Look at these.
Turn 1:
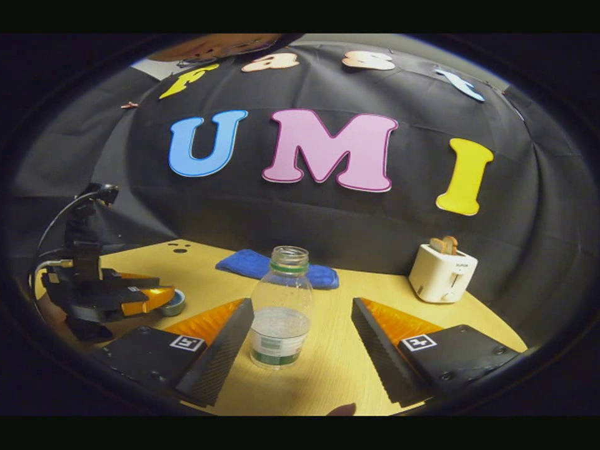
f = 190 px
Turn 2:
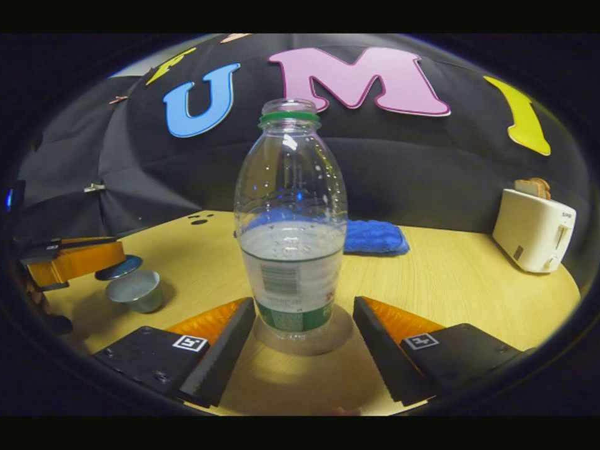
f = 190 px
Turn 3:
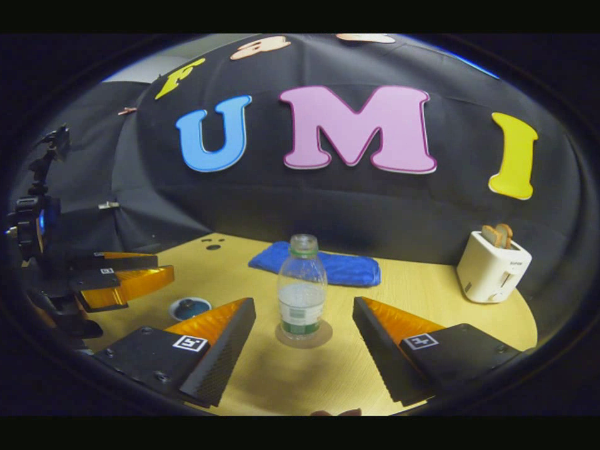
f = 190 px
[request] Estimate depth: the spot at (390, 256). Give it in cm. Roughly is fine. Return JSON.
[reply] {"estimate_cm": 60}
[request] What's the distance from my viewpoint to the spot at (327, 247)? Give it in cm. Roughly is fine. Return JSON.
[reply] {"estimate_cm": 66}
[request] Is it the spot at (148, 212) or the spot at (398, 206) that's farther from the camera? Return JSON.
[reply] {"estimate": "spot at (148, 212)"}
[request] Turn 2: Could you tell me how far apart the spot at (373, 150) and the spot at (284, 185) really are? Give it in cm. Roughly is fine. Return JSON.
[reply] {"estimate_cm": 42}
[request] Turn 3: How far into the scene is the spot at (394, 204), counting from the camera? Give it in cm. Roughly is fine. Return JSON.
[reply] {"estimate_cm": 50}
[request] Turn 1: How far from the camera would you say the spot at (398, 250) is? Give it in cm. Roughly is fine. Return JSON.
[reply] {"estimate_cm": 57}
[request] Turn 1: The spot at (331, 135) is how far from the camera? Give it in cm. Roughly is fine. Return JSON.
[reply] {"estimate_cm": 49}
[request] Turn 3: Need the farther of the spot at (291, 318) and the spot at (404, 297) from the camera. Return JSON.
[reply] {"estimate": "spot at (404, 297)"}
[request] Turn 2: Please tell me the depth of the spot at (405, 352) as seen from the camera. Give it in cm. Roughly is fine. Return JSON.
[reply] {"estimate_cm": 6}
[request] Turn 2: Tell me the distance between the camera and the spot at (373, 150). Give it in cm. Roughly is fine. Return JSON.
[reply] {"estimate_cm": 41}
